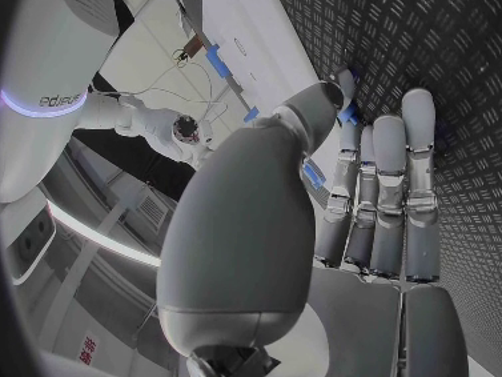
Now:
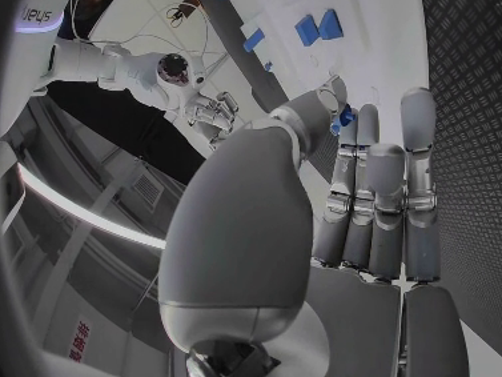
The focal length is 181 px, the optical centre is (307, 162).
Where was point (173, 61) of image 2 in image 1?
[186, 123]
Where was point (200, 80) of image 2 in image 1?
[209, 140]
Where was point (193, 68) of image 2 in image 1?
[203, 130]
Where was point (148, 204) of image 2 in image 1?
[153, 225]
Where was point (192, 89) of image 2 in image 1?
[202, 147]
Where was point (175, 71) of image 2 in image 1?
[187, 132]
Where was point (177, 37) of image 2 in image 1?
[184, 75]
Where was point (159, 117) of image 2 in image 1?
hidden
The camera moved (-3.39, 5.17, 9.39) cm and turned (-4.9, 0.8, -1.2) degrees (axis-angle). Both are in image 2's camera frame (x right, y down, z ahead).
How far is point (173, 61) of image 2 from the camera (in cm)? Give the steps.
In image 1: (186, 123)
Lens distortion: too large to triangulate
Depth ≈ 30.0 cm
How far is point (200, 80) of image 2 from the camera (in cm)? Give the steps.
In image 1: (209, 140)
Lens distortion: too large to triangulate
Depth ≈ 32.4 cm
